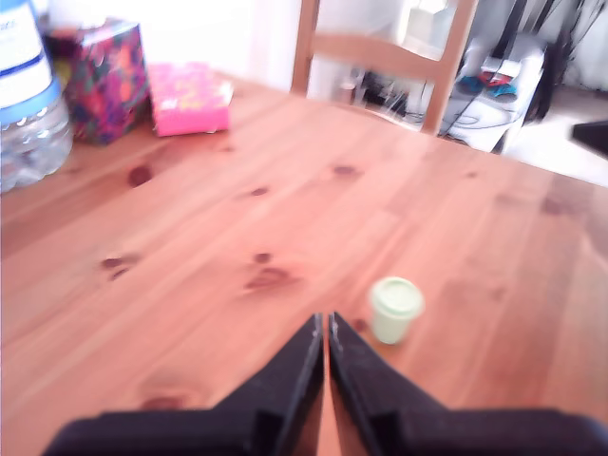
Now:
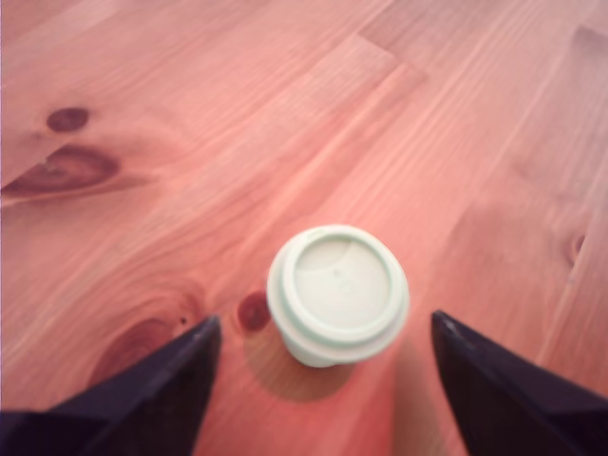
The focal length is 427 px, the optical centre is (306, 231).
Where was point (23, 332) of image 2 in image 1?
[269, 335]
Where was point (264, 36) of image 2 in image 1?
[337, 215]
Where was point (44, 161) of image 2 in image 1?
[257, 275]
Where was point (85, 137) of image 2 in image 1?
[271, 264]
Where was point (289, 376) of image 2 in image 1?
[379, 347]
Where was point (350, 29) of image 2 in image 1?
[377, 208]
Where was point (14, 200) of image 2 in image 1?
[251, 290]
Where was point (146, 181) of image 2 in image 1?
[301, 279]
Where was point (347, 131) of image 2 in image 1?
[385, 252]
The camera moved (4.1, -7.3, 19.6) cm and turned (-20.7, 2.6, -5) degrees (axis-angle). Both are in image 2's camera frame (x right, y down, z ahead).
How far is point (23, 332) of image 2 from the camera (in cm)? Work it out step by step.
Same point in image 1: (269, 335)
Lens distortion: small
Corrected for the turn = (269, 335) rotated by (20.7, -2.6, 5) degrees = (248, 174)
Parallax in x = 248 − 23 = 225 px
Pixels from centre = 248 − 306 = -58 px
Depth = (focal length × move right − pixels from centre × move ahead) ÷ parallax = (427 × 4.1 − (-58) × 19.6) ÷ 225 = (1750.7 − (-1136.8)) ÷ 225 = 2887.5 ÷ 225 = 12.8 cm
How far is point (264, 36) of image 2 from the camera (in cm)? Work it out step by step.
Same point in image 1: (337, 215)
Lens distortion: small
Corrected for the turn = (337, 215) rotated by (20.7, -2.6, 5) degrees = (328, 54)
Parallax in x = 328 − 264 = 64 px
Pixels from centre = 328 − 306 = 22 px
Depth = (focal length × move right − pixels from centre × move ahead) ÷ parallax = (427 × 4.1 − 22 × 19.6) ÷ 64 = (1750.7 − 431.2) ÷ 64 = 1319.5 ÷ 64 = 20.6 cm
